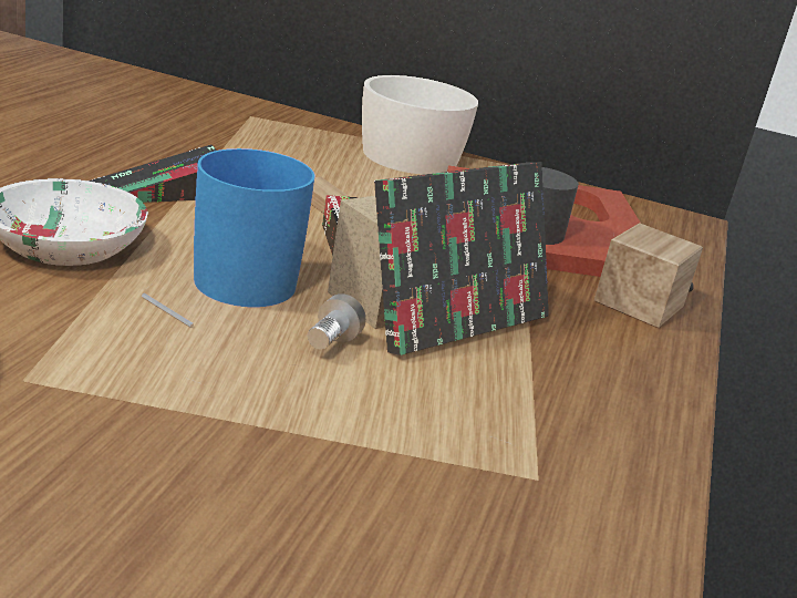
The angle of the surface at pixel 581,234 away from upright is 90 degrees.
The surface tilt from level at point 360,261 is 90 degrees.
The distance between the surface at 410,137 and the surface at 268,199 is 33.9 cm.
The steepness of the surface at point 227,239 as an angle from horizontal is 88 degrees.
